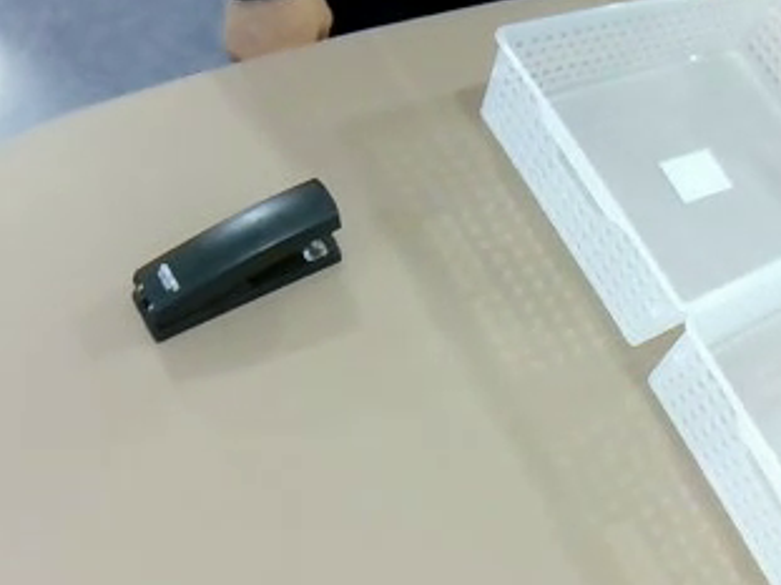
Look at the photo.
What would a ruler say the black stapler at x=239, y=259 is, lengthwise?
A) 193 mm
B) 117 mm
B)
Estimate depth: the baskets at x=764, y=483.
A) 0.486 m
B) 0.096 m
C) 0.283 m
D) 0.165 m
A)
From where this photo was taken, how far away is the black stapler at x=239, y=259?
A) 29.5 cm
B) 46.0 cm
B)
